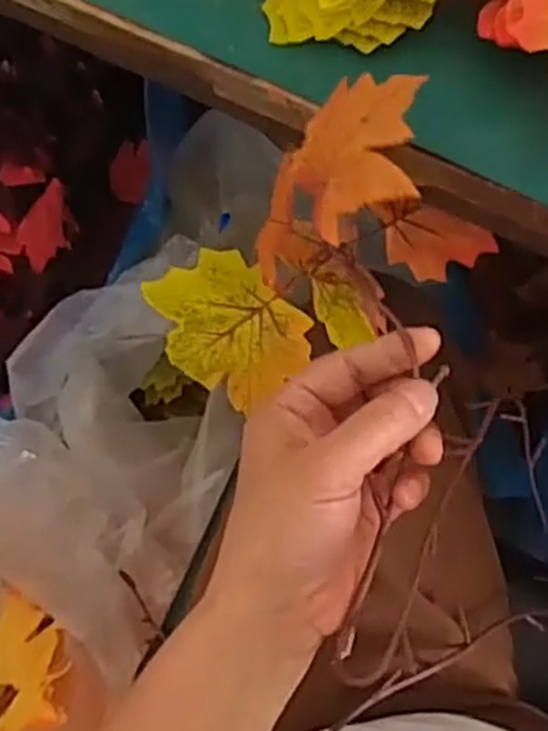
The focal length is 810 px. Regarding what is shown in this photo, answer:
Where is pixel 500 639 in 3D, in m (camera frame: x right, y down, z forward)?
(0.144, 0.173, 0.523)

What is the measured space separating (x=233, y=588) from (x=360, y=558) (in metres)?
0.053

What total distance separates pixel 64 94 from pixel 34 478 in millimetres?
469

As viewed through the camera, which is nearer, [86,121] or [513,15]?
[513,15]

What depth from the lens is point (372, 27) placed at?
386 mm

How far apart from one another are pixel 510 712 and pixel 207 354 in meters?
0.284

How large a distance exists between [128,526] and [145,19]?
1.342 ft

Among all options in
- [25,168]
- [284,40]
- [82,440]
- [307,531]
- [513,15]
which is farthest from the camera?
[25,168]

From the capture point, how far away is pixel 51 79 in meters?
0.903

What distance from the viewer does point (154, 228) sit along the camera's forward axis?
861 millimetres

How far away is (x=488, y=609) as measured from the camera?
51.3 centimetres

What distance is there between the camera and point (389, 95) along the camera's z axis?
342mm

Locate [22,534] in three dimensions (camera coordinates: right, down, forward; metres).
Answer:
(-0.193, 0.129, 0.660)

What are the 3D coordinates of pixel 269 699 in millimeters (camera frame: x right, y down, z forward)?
(-1, 128, 327)

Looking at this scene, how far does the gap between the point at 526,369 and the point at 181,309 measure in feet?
1.571

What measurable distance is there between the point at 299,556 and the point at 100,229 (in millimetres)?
755

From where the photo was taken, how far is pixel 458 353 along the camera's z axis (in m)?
0.818

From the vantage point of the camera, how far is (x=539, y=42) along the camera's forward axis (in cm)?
35.3

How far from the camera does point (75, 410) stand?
0.707m

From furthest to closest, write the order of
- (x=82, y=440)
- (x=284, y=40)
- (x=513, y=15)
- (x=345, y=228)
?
(x=82, y=440), (x=345, y=228), (x=284, y=40), (x=513, y=15)

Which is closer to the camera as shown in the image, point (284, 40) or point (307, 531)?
point (307, 531)

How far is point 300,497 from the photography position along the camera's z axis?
0.317 m

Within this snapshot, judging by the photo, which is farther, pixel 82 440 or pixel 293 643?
pixel 82 440
